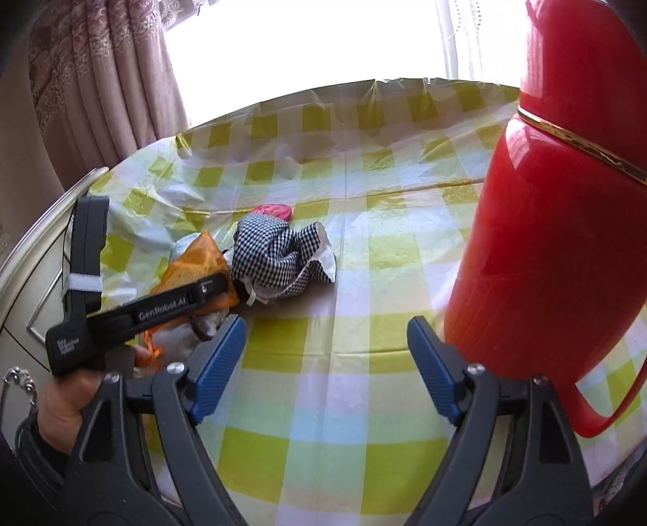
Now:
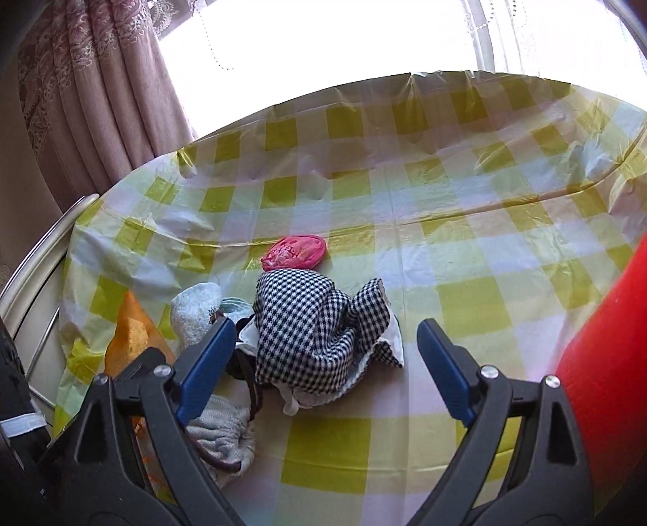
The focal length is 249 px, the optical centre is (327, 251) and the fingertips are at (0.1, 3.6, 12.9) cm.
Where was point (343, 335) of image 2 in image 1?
[289, 253]
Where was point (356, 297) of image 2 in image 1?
[300, 231]
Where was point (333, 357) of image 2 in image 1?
[279, 261]
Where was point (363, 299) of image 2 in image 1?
[304, 231]
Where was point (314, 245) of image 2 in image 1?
[282, 210]
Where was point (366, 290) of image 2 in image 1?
[307, 227]
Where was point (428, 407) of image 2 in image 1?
[351, 313]
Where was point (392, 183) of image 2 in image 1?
[349, 168]
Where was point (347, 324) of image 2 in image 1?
[293, 248]
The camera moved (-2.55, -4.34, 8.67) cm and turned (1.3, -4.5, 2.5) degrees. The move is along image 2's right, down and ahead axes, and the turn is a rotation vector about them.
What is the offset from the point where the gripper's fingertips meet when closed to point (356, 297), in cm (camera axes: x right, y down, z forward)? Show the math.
In image 1: (300, 231)
Lens distortion: small
Corrected for the turn = (300, 231) rotated by (-1.3, 4.5, -2.5) degrees = (319, 238)
Parallax in y = 238 − 297 = -59 px
Pixels from centre = 238 − 251 = -13 px
Depth = (focal length × move down − pixels from centre × move ahead) / parallax = (249 × (-4.34) − (-13) × 8.67) / (-59) = (-1080.66 − (-112.71)) / (-59) = -967.95 / (-59) = 16.4 cm
Right of the camera = (x − centre x) × depth / focal length = (356 − 327) × 16.4 / 249 = 1.9 cm
Down from the camera = (y − centre y) × depth / focal length = (297 − 251) × 16.4 / 249 = 3.0 cm
Offset = (right, down, depth) − fingertips = (1.9, 3.0, 16.4) − (0.1, 3.6, 12.9) = (1.8, -0.6, 3.5) cm
Between the fingers? no
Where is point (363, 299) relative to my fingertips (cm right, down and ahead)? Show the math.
In image 1: (304, 231)
Lens distortion: small
Corrected for the turn = (304, 231) rotated by (-1.3, 4.5, -2.5) degrees = (323, 237)
Parallax in y = 237 − 299 = -62 px
Pixels from centre = 237 − 251 = -14 px
Depth = (focal length × move down − pixels from centre × move ahead) / parallax = (249 × (-4.34) − (-14) × 8.67) / (-62) = (-1080.66 − (-121.38)) / (-62) = -959.28 / (-62) = 15.5 cm
Right of the camera = (x − centre x) × depth / focal length = (363 − 327) × 15.5 / 249 = 2.2 cm
Down from the camera = (y − centre y) × depth / focal length = (299 − 251) × 15.5 / 249 = 3.0 cm
Offset = (right, down, depth) − fingertips = (2.2, 3.0, 15.5) − (0.1, 3.6, 12.9) = (2.1, -0.6, 2.6) cm
Between the fingers? no
